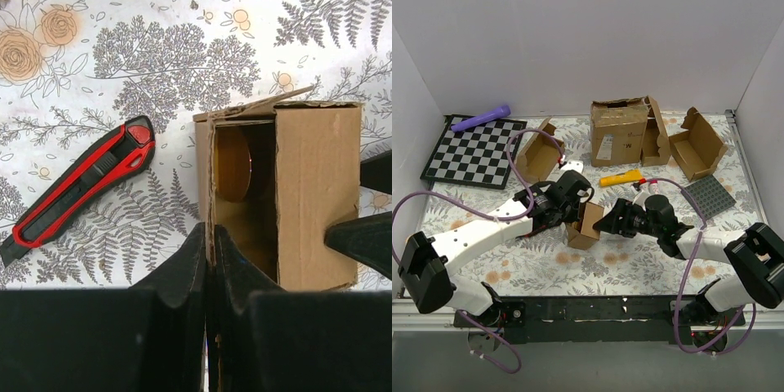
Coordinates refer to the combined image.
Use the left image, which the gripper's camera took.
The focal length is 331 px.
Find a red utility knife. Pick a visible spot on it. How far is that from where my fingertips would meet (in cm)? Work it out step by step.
Where the fingertips would meet: pixel (212, 233), depth ≈ 14.9 cm
Red utility knife: pixel (80, 193), depth ≈ 26.1 cm
Ahead = object depth - fingertip depth = 26.1 - 14.9 = 11.2 cm
Right of the fingertips ≈ -10.6 cm
Down from the fingertips ≈ -1.8 cm
Distance = √(ahead² + right² + down²) = √(11.2² + (-10.6)² + (-1.8)²) = 15.5 cm
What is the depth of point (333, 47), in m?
0.263
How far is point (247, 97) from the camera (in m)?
0.268
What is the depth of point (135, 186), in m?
0.278
